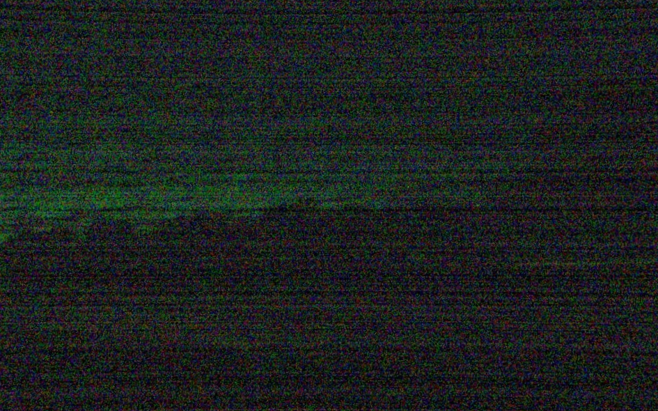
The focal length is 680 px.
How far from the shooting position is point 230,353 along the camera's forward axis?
7480mm

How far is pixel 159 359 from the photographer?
8797mm

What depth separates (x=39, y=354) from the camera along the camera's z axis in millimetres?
8600

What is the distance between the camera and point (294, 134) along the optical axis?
19.2 m

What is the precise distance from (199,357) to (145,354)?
0.69 m

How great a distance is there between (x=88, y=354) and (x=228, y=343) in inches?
119

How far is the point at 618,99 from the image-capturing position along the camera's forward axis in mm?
40167

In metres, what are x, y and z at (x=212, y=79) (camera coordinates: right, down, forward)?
(-3.59, -3.72, 21.03)

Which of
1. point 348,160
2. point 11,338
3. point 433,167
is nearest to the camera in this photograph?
point 11,338

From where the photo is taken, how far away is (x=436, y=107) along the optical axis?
16235 mm

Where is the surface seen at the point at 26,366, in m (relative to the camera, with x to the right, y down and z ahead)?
(-3.45, 1.76, 7.63)

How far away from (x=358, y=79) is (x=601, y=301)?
8724mm

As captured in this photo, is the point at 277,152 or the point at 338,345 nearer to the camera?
the point at 338,345

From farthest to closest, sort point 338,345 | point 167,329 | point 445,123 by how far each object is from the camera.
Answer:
point 445,123 > point 167,329 > point 338,345

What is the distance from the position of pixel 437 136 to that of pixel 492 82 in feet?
13.7

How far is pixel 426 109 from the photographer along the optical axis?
1355 cm

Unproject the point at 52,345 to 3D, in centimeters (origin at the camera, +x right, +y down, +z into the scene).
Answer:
(-397, 192, 961)

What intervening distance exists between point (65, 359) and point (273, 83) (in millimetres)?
12643

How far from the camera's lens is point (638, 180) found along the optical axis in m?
38.5

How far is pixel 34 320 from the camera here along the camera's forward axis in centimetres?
831

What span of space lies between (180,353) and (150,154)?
46.4 ft

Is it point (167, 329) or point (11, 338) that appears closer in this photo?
point (167, 329)
